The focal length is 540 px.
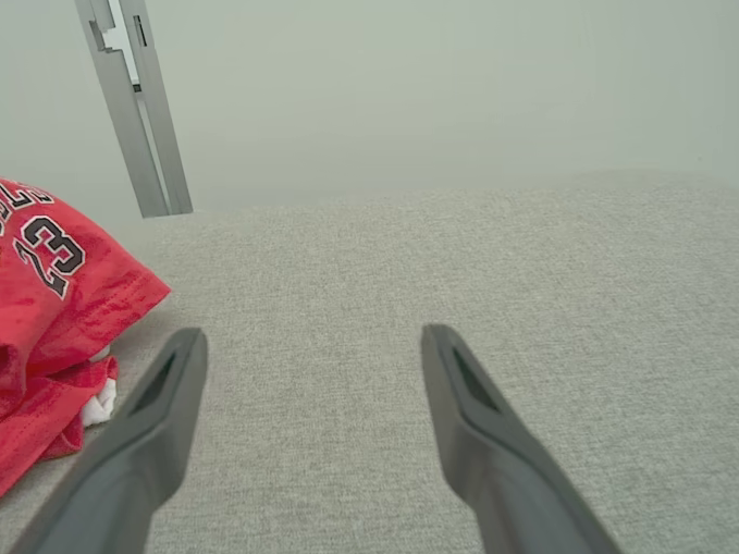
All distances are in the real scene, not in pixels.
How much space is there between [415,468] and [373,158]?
0.592 m

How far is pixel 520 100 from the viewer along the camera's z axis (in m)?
0.745

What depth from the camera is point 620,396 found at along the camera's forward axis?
0.249m

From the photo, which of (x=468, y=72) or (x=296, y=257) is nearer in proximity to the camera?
(x=296, y=257)

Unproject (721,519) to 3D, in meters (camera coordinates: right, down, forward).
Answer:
(0.123, 0.086, 0.200)

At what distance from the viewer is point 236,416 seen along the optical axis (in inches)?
9.26

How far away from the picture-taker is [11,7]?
0.593m

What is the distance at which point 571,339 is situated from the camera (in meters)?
0.281

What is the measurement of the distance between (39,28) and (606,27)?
69.8 cm

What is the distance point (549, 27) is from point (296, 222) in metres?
0.476

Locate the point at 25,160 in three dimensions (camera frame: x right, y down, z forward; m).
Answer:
(-0.474, -0.163, 0.684)

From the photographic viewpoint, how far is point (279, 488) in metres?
0.206

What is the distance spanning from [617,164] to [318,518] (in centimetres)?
75.6

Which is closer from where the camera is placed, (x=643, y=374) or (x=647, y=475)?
(x=647, y=475)

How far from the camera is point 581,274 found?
0.333 m

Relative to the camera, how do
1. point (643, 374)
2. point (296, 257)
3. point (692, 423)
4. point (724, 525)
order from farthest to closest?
point (296, 257) → point (643, 374) → point (692, 423) → point (724, 525)

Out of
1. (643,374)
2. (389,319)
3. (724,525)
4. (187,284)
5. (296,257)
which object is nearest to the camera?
(724,525)

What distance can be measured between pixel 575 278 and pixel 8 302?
29.3 centimetres

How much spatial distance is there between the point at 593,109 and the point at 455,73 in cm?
19.8

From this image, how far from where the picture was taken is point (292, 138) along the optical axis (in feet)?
2.385

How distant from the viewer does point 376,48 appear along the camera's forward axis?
0.684 metres

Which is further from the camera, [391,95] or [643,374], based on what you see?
[391,95]

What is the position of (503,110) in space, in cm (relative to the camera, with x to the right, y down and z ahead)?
(17.4, -22.0, 74.9)
